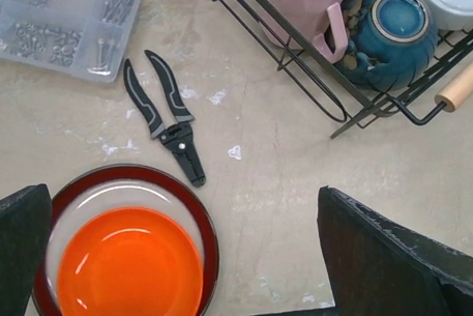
If you cut the picture in two and binned the half without the part of the dark red-rimmed plate at pixel 117,172, which half, right or left, did you bin? Answer: right
In a list sorted by increasing x-coordinate, would an object exactly at the image centre come before or after the orange plate at pixel 129,268? Answer: after
